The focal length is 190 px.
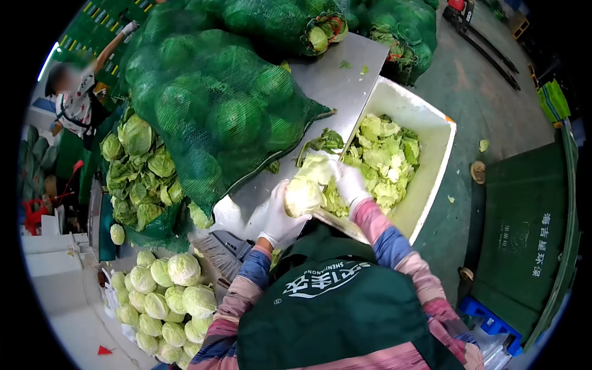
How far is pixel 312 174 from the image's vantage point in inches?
21.74

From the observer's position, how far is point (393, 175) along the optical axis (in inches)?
33.81

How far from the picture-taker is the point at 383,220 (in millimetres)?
373

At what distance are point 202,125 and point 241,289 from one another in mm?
353

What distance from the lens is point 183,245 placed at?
0.616m

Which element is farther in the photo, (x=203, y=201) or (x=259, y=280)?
(x=203, y=201)

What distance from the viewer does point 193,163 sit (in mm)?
382

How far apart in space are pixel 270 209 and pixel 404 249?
12.48 inches

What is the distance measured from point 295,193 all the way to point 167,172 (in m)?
0.495

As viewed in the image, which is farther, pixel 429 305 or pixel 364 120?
pixel 364 120

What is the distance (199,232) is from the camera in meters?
0.610

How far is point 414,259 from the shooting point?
11.73 inches

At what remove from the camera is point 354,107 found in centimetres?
57.5

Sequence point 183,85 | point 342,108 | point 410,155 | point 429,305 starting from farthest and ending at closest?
point 410,155 > point 342,108 > point 183,85 > point 429,305

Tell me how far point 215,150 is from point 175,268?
42.5cm

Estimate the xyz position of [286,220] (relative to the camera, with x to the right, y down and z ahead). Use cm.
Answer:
(-4.2, 7.7, 44.8)

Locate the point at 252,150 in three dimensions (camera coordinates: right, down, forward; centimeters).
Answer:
(-13.2, -9.7, 46.9)

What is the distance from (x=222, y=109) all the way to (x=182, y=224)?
0.513 m

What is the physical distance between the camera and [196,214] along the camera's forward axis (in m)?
0.609

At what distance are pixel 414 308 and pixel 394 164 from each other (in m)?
0.817

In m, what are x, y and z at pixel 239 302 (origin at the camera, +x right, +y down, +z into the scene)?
(-0.132, 0.232, 0.319)

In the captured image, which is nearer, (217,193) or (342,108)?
(217,193)

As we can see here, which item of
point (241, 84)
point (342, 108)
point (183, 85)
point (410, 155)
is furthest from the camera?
point (410, 155)
